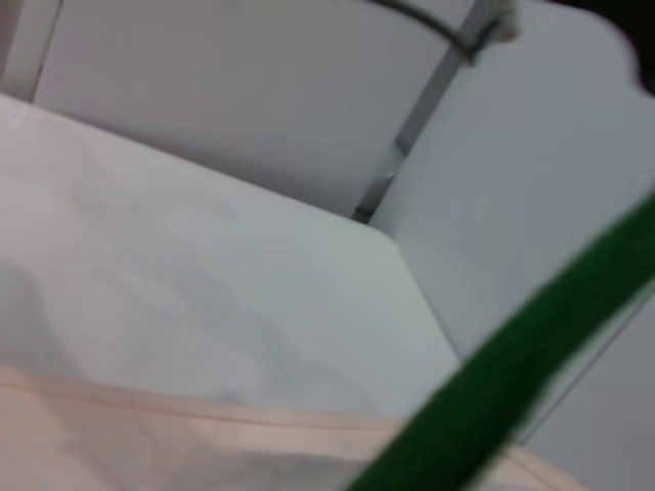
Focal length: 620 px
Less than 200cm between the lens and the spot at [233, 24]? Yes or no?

yes

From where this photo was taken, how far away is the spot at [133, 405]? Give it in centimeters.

34.7

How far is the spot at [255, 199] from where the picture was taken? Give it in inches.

25.5

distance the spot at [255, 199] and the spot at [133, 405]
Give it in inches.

13.0

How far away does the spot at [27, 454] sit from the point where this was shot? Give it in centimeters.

29.1

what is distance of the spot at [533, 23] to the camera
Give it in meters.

0.623

